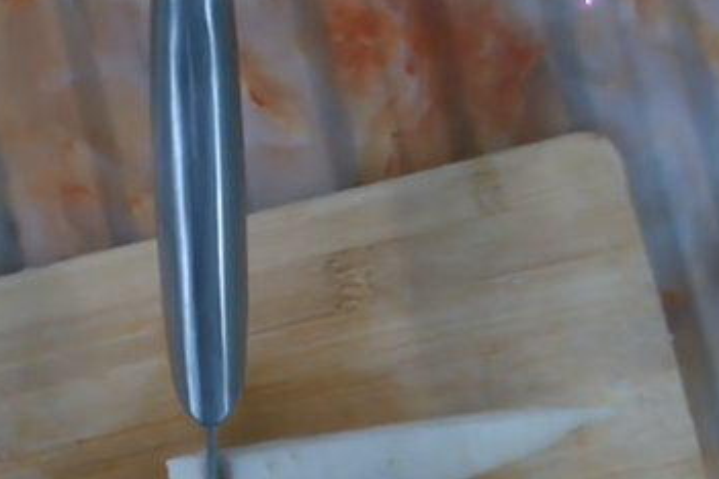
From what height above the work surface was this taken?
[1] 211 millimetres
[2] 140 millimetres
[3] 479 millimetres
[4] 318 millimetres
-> [4] 318 millimetres
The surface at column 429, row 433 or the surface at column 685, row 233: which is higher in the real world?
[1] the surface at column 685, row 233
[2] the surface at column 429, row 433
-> [2] the surface at column 429, row 433
